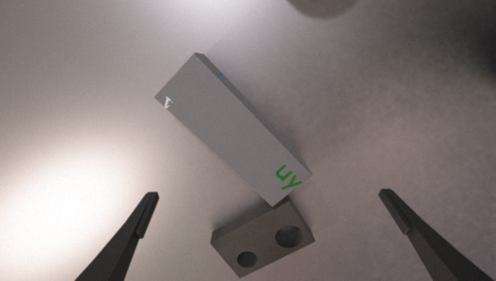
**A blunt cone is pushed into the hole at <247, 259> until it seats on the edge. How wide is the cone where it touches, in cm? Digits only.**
2.0

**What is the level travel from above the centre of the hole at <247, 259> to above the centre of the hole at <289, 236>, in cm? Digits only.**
4.6

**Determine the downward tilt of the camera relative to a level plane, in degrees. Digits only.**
72

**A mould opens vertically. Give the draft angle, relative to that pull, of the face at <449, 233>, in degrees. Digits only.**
90

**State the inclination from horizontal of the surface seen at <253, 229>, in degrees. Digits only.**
0

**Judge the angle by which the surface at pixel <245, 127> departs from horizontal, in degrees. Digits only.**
0

